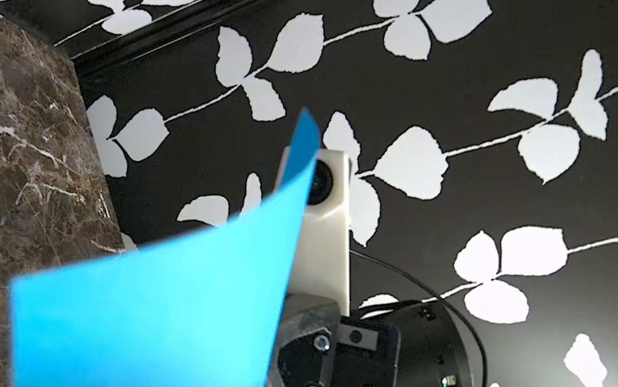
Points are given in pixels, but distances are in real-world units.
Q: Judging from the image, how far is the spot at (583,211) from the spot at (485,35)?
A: 281mm
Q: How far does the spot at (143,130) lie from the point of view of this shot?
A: 769mm
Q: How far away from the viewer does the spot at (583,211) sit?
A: 787mm
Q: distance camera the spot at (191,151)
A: 771mm
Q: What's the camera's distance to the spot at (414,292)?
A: 774mm
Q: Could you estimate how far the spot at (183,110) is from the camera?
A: 773mm
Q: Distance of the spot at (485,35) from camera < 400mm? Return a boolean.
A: False
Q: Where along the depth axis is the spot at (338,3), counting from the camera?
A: 788mm
